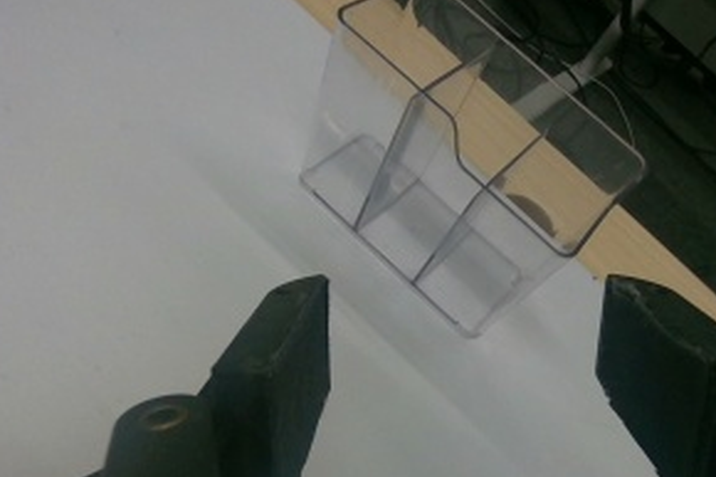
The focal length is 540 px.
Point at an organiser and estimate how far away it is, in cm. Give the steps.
Position in the image: (472, 184)
Opposite edges: (336, 34), (563, 261)
Span in the image = √((563 - 336)² + (261 - 34)²) = 321 px
Real span ≈ 12.5 cm
Depth = focal length × real span / span in the image = 540 × 12.5 / 321 = 21.0 cm
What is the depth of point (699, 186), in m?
1.511
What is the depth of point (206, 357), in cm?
22.6
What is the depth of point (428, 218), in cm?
23.8
